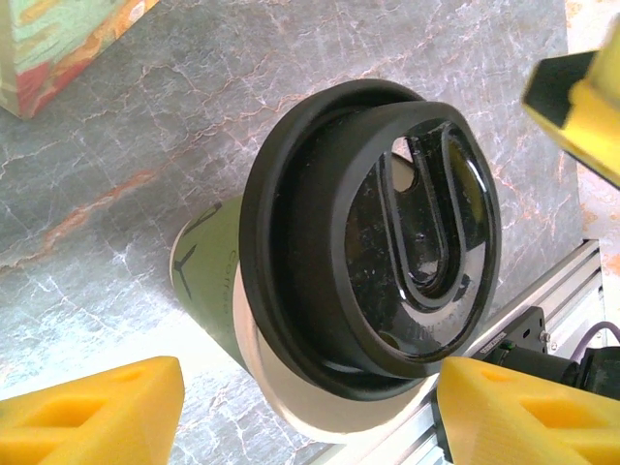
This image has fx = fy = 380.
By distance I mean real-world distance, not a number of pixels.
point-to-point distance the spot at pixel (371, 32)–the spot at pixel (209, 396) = 25.5 cm
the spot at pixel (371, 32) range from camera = 26.4 cm
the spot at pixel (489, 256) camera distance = 11.5 cm
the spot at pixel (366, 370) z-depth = 9.6 cm
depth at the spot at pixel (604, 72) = 7.2 cm
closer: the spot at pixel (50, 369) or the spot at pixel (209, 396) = The spot at pixel (50, 369)
